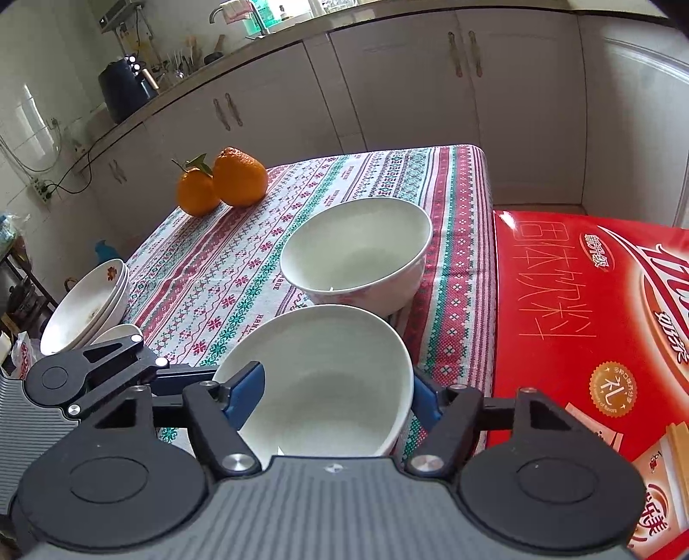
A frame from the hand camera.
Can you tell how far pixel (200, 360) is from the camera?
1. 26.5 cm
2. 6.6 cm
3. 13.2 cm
1
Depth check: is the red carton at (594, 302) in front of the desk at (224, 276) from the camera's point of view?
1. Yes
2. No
1
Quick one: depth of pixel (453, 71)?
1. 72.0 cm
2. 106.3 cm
1
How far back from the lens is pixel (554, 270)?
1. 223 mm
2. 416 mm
1
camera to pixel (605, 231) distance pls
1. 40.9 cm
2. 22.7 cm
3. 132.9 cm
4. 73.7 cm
2
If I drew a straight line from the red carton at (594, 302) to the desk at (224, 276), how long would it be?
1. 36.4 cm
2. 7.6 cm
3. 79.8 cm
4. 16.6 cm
1
